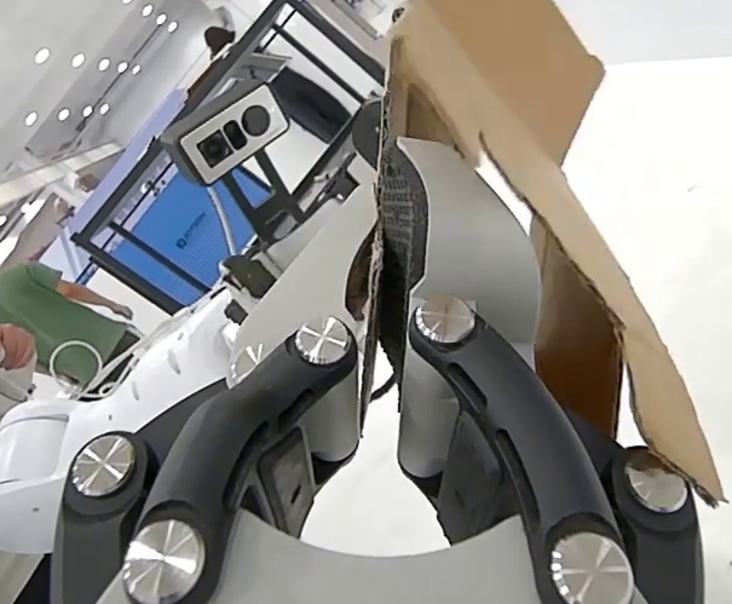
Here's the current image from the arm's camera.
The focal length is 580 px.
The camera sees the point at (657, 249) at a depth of 416 millimetres.
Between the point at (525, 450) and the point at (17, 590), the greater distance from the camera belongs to the point at (17, 590).
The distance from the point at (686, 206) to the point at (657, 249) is 41 millimetres.
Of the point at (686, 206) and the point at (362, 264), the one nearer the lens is the point at (362, 264).
